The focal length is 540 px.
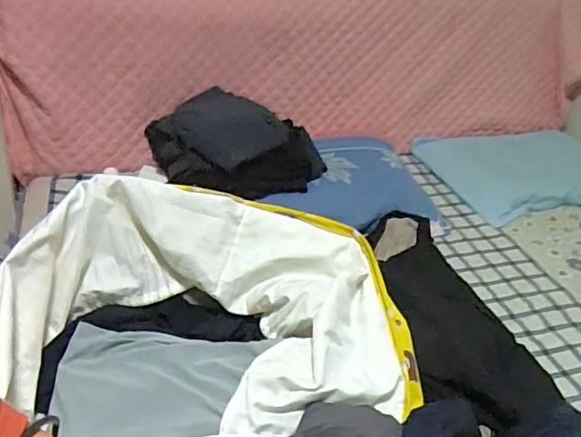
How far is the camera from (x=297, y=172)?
4.716 ft

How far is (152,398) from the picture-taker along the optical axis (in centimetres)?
63.8

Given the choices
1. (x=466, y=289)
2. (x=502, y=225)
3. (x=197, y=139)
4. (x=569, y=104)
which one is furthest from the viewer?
(x=569, y=104)

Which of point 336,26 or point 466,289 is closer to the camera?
point 466,289

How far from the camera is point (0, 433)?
0.968 feet

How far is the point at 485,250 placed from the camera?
4.826 ft

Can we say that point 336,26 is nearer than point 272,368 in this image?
No

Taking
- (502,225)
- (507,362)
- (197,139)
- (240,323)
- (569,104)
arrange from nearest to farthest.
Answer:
(240,323)
(507,362)
(197,139)
(502,225)
(569,104)

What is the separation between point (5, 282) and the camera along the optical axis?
0.63 metres

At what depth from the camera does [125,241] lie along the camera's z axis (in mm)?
746

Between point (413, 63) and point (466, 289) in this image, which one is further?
point (413, 63)

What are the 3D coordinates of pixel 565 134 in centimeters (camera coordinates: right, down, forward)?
(103.4, -31.6, 203.7)

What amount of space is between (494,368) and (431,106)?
1.04 m

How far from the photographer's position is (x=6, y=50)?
1307mm

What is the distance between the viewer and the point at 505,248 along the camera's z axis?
1.49 meters

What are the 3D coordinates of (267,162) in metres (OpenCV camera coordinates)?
(-0.062, -0.147, 1.417)

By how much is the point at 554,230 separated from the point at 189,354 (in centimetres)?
127.9

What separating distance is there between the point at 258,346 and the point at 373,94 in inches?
47.99

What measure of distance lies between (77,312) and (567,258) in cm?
128.7

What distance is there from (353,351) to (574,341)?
75.5 centimetres

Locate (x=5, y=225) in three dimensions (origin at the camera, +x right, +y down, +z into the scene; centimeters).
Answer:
(-75.7, 1.9, 142.3)

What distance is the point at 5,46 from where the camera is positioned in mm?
1306

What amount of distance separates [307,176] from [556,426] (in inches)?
38.73
